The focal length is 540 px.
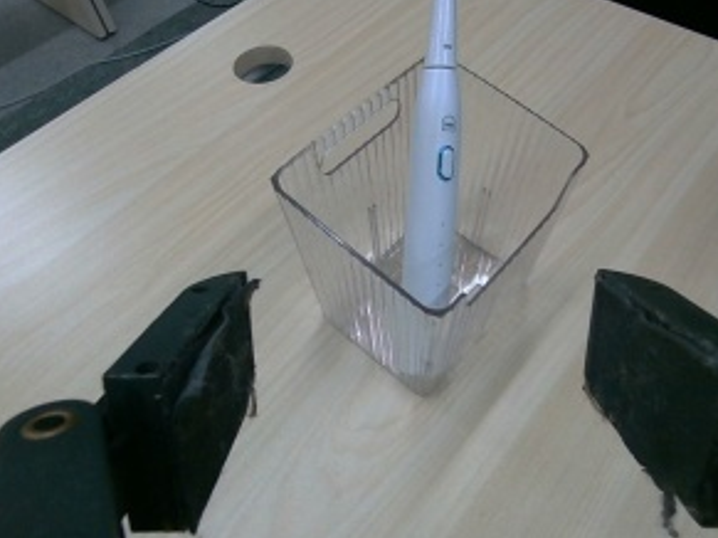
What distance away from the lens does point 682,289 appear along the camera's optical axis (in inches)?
12.18

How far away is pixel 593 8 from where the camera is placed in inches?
18.28

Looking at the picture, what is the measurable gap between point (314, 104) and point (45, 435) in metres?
0.384

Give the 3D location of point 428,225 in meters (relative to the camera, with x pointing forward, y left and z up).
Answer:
(0.256, -0.033, 0.021)

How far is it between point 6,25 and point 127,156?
1720mm

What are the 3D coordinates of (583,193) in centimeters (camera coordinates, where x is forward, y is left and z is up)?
(35.4, -15.1, 5.1)

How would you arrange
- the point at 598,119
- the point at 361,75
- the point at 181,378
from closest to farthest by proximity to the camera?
1. the point at 181,378
2. the point at 598,119
3. the point at 361,75

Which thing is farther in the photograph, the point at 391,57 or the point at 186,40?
the point at 186,40

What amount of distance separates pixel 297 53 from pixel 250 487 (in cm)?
34.7

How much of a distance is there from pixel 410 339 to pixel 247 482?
115mm

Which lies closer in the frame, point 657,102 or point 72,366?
point 72,366

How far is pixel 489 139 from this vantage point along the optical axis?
269 mm

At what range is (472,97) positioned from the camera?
0.846ft

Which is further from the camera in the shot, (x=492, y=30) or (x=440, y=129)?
(x=492, y=30)

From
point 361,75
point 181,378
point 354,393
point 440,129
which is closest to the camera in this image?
point 181,378

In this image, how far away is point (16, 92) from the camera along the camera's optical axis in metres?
1.508

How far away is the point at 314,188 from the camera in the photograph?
248 mm

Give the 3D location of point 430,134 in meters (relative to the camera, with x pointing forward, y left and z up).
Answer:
(0.247, -0.033, 0.062)

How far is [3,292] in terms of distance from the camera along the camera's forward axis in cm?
33.9

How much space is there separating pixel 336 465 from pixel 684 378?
222 mm

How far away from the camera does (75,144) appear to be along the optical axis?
409 millimetres

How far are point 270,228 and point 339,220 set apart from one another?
9.0 centimetres

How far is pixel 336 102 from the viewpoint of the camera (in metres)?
0.418
